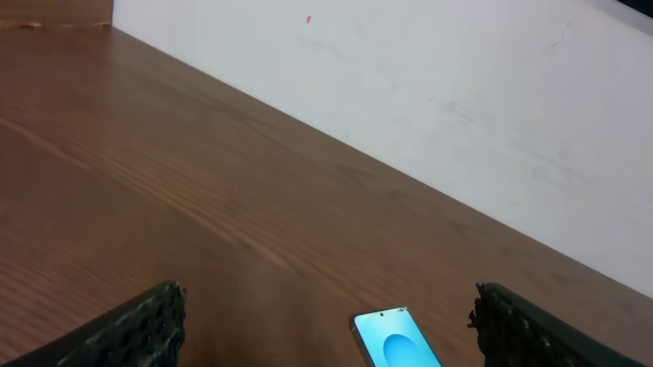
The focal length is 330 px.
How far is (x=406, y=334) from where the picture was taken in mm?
302

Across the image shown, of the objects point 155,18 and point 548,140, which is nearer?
point 548,140

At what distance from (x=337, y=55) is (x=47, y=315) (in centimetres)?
50.7

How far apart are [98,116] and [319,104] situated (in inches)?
13.58

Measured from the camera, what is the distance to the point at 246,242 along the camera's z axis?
32.7 centimetres

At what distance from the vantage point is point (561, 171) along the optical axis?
1.878ft

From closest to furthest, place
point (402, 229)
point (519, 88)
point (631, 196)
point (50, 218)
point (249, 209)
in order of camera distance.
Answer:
point (50, 218) → point (249, 209) → point (402, 229) → point (519, 88) → point (631, 196)

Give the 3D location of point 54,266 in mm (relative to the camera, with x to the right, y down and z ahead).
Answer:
(-195, 58, 232)

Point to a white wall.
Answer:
(460, 102)

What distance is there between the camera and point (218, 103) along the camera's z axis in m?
0.55

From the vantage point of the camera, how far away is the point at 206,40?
23.71 inches

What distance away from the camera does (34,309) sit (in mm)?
207

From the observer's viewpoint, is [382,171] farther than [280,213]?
Yes

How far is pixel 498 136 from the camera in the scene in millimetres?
569

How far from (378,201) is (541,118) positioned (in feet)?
1.02

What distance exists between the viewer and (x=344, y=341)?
281 mm

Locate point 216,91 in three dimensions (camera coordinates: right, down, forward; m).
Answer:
(-0.196, -0.163, 0.578)

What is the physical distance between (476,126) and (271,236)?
414mm
